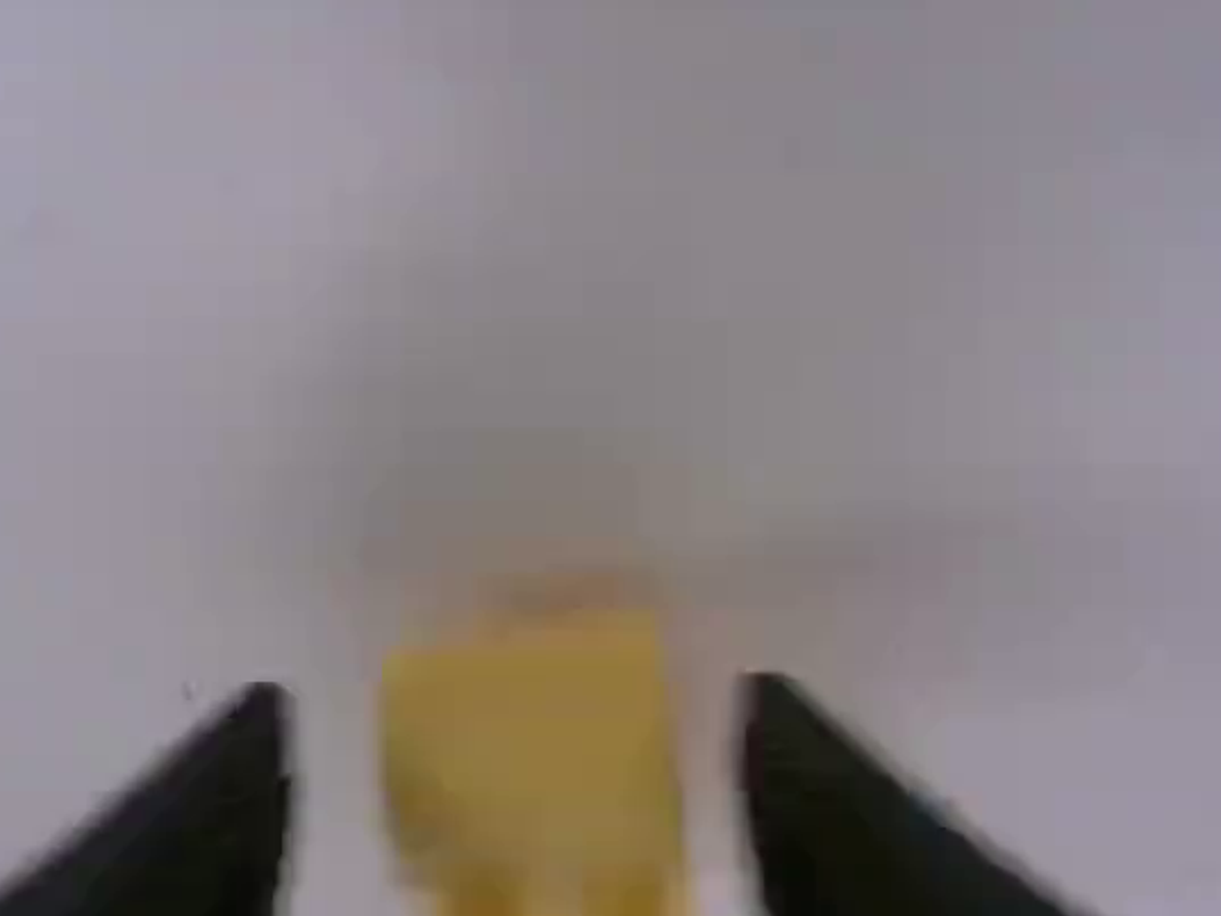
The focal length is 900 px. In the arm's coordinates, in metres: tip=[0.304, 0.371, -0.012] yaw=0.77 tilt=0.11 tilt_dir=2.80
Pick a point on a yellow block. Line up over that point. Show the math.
Yellow block: at (533, 744)
Where the gripper would land: (518, 728)
Gap right in the picture ~ 0.002 m
Gap up in the picture ~ 0.002 m
Picture right, in the arm's axes = (cos(yaw), sin(yaw)) = (cos(0.77), sin(0.77)) = (0.718, 0.696)
Picture up, in the arm's axes = (-sin(yaw), cos(yaw)) = (-0.696, 0.718)
Move = gap right * picture right + gap up * picture up = 0.002 * (0.718, 0.696) + 0.002 * (-0.696, 0.718) = (0.000, 0.003) m
Target = tip + move = (0.304, 0.371) + (0.000, 0.003) = (0.304, 0.374) m
Distance to move = sqrt(0.000**2 + 0.003**2) = 0.003 m
Already lined up (within 0.02 m)? 0.003 < 0.02, so yes
